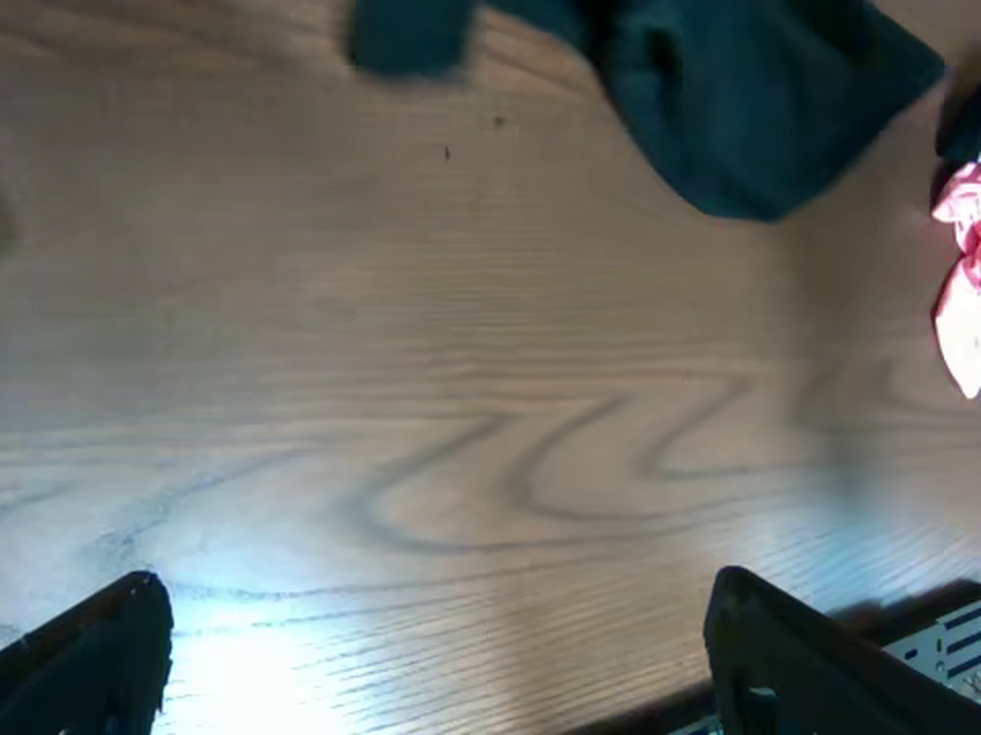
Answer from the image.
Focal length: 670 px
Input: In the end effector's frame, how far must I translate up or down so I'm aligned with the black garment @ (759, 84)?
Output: 5.0 centimeters up
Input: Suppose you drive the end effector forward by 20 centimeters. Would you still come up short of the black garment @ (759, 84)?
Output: Yes
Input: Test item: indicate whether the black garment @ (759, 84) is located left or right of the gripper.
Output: right
